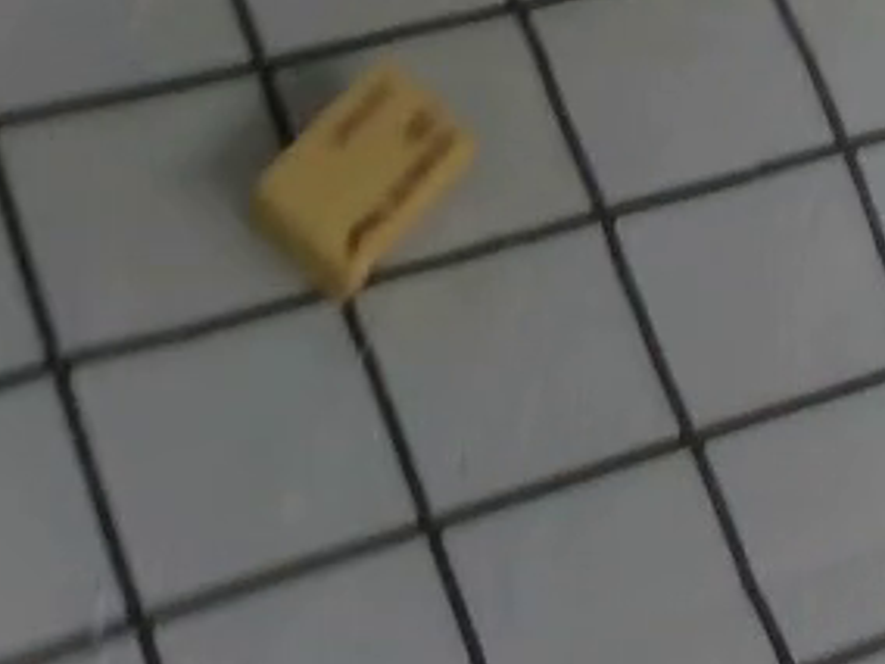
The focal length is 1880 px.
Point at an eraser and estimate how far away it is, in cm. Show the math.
Pixel: (363, 173)
Edge pixels: (287, 254), (439, 102)
Apparent span = √((439 - 287)² + (254 - 102)²) = 215 px
True span ≈ 3.8 cm
Depth = focal length · true span / apparent span = 1880 · 3.8 / 215 = 33.2 cm
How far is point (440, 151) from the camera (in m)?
0.321
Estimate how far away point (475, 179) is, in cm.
33.2
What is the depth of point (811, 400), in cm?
33.3
